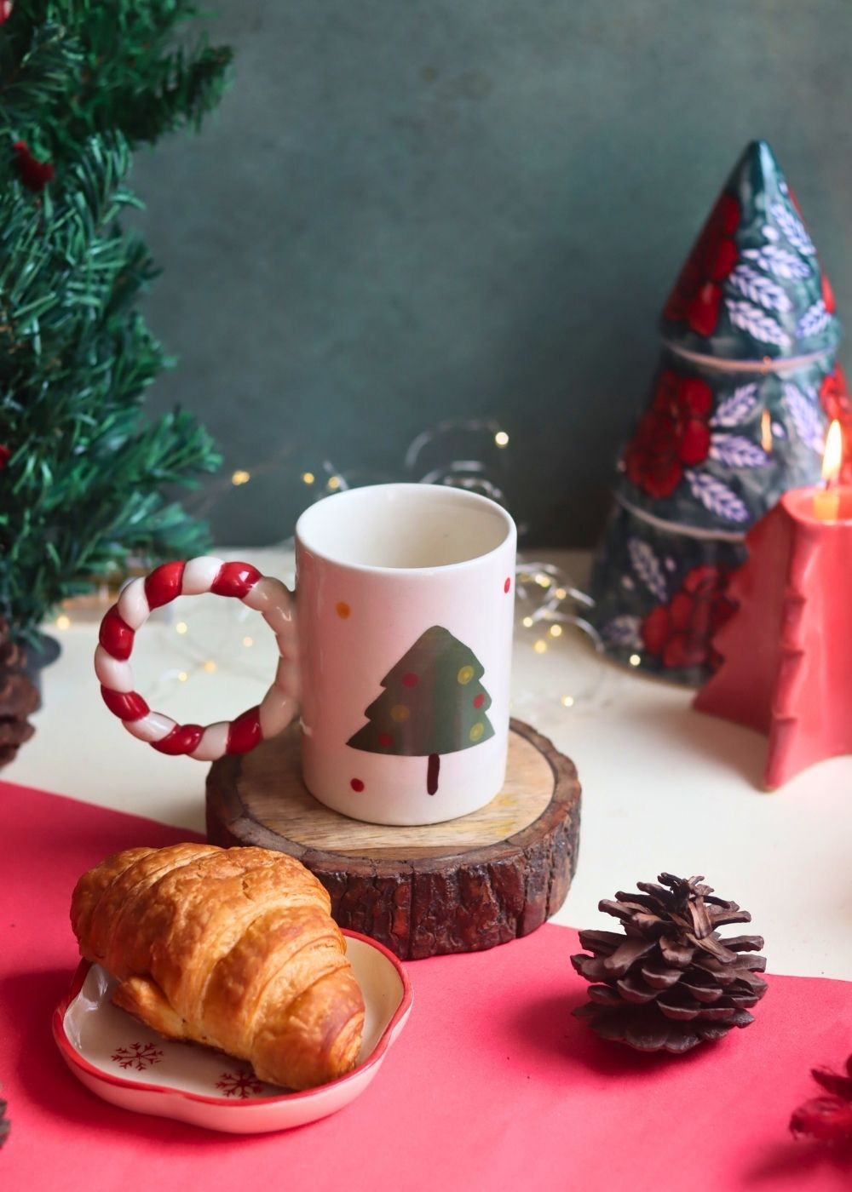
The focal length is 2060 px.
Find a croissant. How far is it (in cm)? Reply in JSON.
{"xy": [227, 956], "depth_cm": 55.8}
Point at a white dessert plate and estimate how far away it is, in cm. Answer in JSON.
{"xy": [217, 1074], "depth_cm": 56.4}
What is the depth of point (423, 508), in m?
0.653
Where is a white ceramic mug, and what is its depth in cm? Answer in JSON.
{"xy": [364, 652], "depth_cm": 61.0}
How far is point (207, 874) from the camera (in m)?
0.576
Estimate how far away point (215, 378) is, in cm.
87.0
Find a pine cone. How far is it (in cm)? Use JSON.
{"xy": [669, 967], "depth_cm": 57.3}
